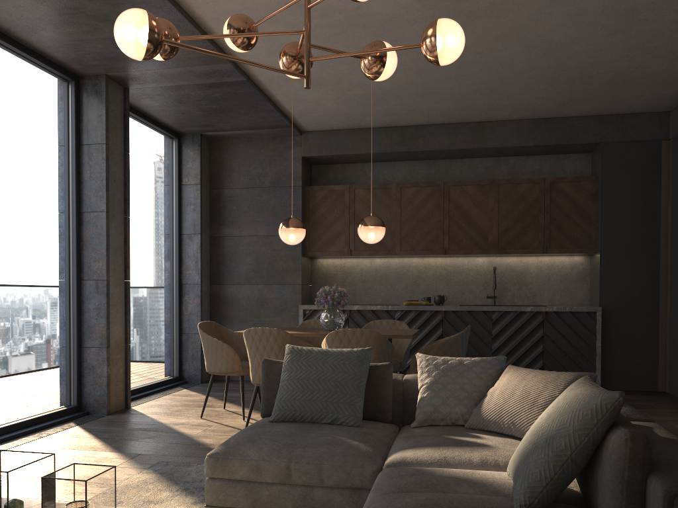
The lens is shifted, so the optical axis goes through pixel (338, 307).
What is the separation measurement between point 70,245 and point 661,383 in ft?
20.0

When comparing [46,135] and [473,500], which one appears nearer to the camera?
[473,500]

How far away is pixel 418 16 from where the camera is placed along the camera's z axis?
4143 mm

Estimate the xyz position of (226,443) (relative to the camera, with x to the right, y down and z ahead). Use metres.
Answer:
(-0.55, 0.66, 2.85)

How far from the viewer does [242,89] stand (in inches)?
217

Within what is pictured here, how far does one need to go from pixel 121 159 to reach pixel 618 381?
18.4 ft

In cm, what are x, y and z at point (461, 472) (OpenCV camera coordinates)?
(49, 66, 233)

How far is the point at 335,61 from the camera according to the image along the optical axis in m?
4.95

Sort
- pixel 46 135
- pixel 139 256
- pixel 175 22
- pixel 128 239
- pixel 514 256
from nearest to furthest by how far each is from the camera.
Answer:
pixel 175 22 < pixel 46 135 < pixel 128 239 < pixel 139 256 < pixel 514 256

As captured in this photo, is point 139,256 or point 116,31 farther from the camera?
point 139,256

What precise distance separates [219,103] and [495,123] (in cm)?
306

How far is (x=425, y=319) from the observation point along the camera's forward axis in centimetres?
672

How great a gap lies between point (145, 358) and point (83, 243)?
1.64 meters

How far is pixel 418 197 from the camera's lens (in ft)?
22.8

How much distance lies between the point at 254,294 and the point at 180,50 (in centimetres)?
322

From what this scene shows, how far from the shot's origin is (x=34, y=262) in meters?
4.71

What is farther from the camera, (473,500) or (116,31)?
(116,31)

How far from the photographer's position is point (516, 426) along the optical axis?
2.81 meters

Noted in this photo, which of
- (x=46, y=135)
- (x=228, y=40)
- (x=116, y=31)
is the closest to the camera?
(x=116, y=31)

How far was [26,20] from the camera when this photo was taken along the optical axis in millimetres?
4117

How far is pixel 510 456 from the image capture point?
2574 mm

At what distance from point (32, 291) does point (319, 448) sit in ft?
10.4

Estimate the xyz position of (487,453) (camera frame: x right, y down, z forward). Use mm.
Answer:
(663, 651, 2607)
